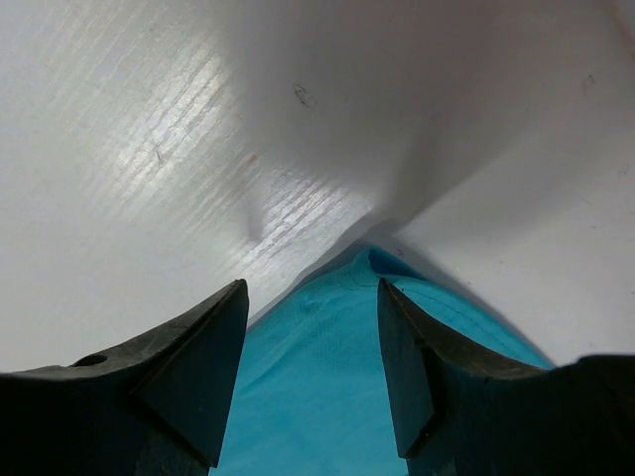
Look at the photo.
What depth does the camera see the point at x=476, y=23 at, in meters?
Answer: About 0.103m.
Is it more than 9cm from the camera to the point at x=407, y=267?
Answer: yes
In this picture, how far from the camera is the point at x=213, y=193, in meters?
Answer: Its depth is about 0.137m.
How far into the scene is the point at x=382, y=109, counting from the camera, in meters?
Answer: 0.118m.
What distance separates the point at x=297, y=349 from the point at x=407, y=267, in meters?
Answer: Estimated: 0.067m.
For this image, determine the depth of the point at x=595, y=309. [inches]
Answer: Maybe 7.1in.
